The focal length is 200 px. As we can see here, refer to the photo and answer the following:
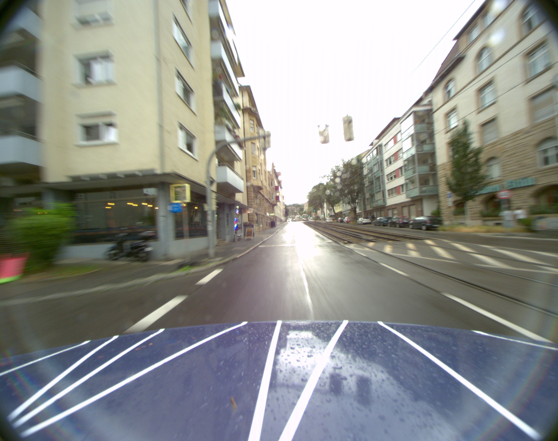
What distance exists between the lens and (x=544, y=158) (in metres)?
15.6

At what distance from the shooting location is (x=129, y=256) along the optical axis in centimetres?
782

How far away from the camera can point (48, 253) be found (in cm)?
563

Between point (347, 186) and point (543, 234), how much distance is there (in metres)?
31.4

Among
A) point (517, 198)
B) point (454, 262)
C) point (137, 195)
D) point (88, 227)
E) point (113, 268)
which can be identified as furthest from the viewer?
point (517, 198)

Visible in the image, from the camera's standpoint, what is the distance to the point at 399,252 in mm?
9414

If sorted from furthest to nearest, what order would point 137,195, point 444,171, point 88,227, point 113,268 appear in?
point 444,171 → point 137,195 → point 88,227 → point 113,268

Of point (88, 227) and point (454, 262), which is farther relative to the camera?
point (88, 227)

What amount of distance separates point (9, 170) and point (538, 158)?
1200 inches

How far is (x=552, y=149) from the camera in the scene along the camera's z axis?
13.4 metres

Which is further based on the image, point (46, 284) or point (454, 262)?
point (454, 262)

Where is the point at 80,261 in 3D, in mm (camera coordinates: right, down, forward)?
(-8807, 1719, 8632)

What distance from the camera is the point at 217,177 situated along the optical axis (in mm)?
12500

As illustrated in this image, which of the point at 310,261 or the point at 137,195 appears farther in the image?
the point at 137,195

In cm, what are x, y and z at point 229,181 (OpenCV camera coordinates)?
(-335, -268, 1285)

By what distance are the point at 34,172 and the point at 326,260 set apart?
13.1 m

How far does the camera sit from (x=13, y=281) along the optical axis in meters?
5.43

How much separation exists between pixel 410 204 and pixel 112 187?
1356 inches

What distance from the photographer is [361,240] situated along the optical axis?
1564cm

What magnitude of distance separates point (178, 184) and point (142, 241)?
265 centimetres

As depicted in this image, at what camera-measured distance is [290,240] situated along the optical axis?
1878cm

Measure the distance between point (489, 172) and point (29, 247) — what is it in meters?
29.3

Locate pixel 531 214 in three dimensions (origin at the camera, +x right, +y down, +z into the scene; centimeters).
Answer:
(1859, -62, 1447)
